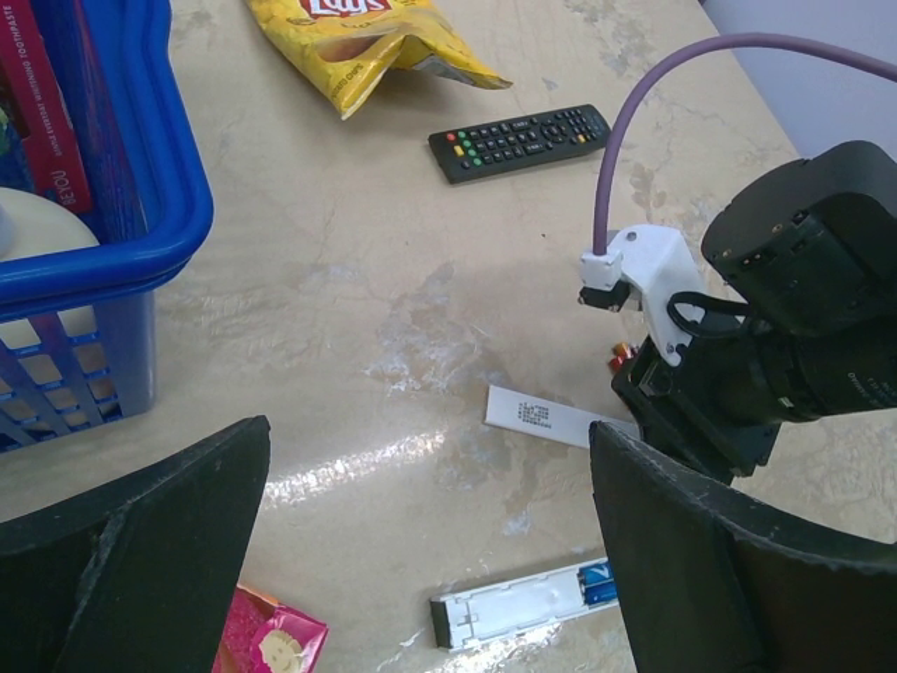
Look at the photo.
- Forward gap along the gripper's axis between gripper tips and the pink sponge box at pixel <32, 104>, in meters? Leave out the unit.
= 0.184
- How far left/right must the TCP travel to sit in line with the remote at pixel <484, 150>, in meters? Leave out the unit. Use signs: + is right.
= 0.033
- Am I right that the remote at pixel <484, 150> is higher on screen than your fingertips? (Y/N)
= Y
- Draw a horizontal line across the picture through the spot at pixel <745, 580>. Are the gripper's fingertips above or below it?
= above
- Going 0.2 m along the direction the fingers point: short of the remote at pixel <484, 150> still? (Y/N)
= Y
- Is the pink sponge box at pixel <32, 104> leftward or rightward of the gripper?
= left
